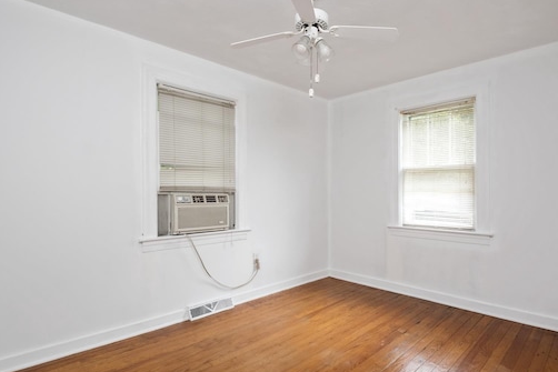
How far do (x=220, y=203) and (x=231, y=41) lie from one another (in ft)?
5.16

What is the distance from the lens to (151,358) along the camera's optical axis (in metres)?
2.52

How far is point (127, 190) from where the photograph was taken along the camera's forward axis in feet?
9.65

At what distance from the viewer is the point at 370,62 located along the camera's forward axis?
330 cm

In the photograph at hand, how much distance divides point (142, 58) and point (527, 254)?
3.96 m

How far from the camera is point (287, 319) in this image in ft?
10.3

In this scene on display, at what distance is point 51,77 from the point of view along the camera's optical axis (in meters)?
2.63

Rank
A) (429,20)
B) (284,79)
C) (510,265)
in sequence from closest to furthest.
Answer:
(429,20), (510,265), (284,79)

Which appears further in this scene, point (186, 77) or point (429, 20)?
point (186, 77)

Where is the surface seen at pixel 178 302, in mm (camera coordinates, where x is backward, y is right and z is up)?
(-3201, -955, -1129)

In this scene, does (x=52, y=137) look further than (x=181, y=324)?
No

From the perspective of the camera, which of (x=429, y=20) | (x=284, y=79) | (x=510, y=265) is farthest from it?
(x=284, y=79)

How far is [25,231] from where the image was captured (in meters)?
2.49

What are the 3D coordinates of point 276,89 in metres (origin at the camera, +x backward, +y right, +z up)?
(-4.10, -0.02, 1.20)

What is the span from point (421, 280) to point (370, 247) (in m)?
0.77

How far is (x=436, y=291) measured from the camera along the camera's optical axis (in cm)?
348

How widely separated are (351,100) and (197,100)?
2.12 m

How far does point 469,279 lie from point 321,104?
2.92m

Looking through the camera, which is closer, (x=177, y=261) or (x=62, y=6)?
(x=62, y=6)

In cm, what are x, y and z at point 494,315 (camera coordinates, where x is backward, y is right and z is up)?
(-301, 214, -129)

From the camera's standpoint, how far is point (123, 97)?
2.95 metres

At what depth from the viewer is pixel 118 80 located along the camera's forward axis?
9.61ft

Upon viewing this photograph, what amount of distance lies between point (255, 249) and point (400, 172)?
2.00 meters
